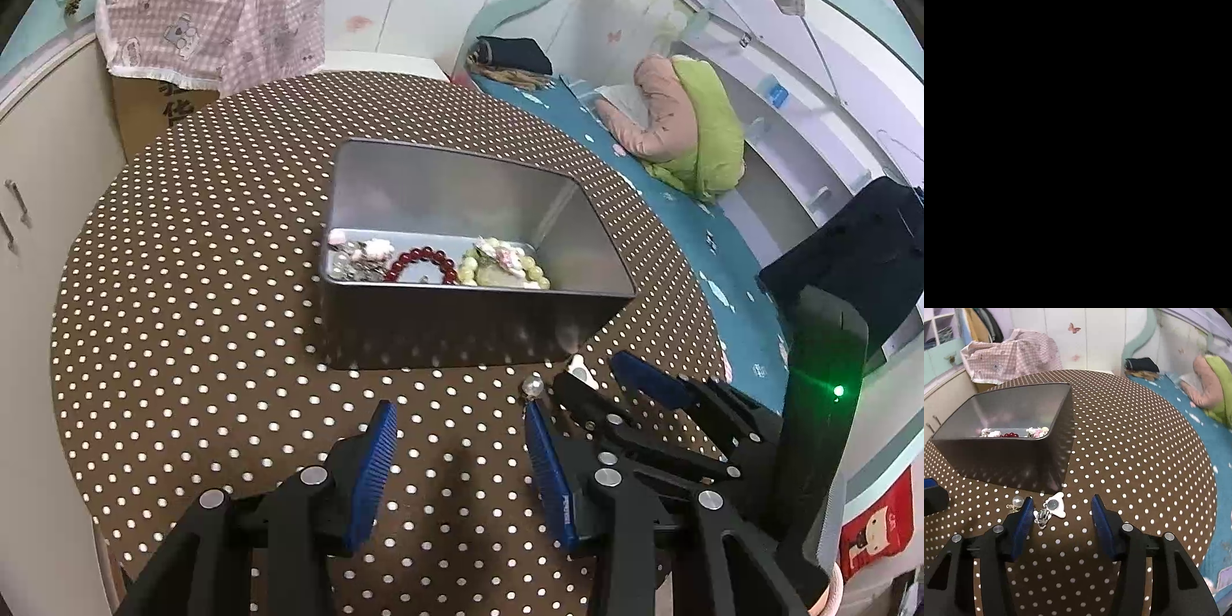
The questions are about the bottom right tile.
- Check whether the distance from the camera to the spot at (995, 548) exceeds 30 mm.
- Yes.
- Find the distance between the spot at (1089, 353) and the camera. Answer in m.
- 1.248 m.
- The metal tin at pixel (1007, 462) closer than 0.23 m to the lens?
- Yes.
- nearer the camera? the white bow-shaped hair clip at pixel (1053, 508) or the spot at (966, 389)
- The white bow-shaped hair clip at pixel (1053, 508).
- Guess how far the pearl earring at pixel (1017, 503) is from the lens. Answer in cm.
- 12.1 cm.
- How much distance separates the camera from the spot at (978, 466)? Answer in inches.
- 4.5 in.
